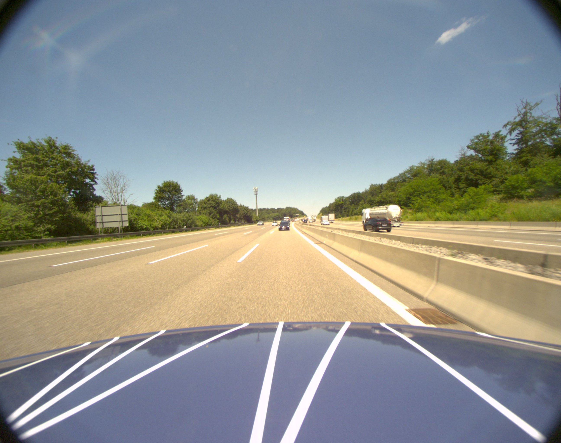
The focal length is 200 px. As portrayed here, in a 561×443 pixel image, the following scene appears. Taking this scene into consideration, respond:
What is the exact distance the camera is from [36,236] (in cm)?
1711

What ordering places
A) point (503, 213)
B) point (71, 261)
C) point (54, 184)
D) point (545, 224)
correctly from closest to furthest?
point (71, 261), point (545, 224), point (54, 184), point (503, 213)

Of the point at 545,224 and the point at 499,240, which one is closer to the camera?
the point at 499,240

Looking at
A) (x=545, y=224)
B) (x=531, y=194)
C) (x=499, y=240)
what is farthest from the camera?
(x=531, y=194)

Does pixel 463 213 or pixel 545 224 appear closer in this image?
pixel 545 224

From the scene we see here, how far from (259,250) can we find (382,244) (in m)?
6.42

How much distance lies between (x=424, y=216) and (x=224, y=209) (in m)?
60.9

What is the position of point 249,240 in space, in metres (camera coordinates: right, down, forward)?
(-2.80, 1.47, 17.05)

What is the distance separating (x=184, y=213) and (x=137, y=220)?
14.1m

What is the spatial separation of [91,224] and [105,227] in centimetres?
413

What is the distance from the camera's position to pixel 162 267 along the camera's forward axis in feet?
24.8

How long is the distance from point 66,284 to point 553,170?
48.7 meters

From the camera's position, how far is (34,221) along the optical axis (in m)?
18.6

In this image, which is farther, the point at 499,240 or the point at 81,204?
the point at 81,204

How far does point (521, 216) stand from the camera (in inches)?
901

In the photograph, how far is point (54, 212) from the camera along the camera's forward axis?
18862 mm

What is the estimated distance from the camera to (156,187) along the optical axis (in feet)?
136

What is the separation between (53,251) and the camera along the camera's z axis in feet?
42.8

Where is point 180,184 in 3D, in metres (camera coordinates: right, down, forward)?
(-23.08, -8.97, 45.04)

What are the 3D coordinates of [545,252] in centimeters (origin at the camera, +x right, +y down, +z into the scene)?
(1110, 122, 827)

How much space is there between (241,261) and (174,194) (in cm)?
4215

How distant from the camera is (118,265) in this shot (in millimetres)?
8191

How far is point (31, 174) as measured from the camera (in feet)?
72.4
